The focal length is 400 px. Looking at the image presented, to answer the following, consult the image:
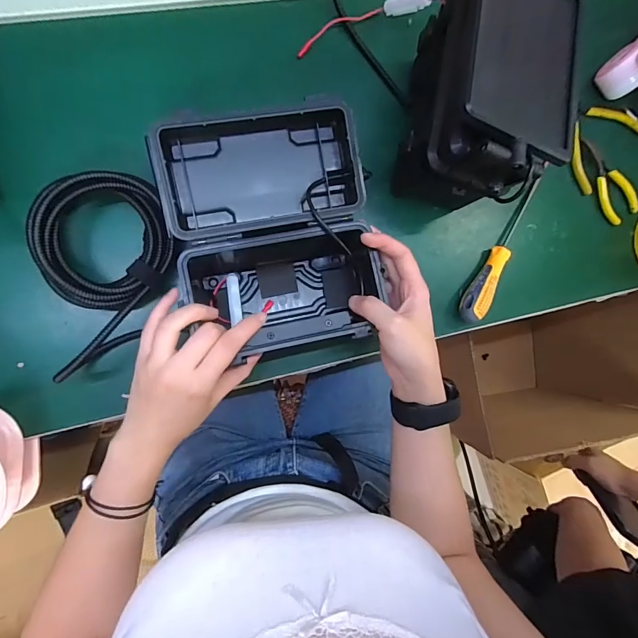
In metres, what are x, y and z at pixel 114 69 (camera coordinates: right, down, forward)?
(-0.224, -0.273, 0.441)

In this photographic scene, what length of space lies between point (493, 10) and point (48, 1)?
0.42 metres

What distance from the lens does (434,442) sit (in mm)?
387

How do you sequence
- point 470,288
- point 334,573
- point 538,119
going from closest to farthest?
1. point 334,573
2. point 538,119
3. point 470,288

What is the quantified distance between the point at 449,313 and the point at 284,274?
197 millimetres

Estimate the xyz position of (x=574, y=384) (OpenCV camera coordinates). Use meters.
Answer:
(0.700, 0.179, 1.103)

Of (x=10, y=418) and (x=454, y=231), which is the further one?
(x=454, y=231)

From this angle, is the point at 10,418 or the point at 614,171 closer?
the point at 10,418

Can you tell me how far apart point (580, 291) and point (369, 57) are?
14.84 inches

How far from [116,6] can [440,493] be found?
0.59 metres

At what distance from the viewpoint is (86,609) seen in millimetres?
328

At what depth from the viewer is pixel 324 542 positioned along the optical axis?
0.892 feet

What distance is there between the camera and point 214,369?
32.9 cm

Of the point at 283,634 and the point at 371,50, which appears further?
the point at 371,50

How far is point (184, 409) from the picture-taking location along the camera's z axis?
1.099 feet

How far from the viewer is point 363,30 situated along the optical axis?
17.75 inches

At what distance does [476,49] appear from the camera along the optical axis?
0.31 m

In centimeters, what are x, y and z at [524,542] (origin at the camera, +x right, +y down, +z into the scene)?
(30.4, 33.1, 59.7)

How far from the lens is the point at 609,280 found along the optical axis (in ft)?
1.64

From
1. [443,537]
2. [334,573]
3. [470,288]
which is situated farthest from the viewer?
[470,288]

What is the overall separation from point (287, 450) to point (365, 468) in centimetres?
12.4

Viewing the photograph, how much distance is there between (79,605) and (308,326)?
29.5cm

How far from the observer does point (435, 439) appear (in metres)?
0.39
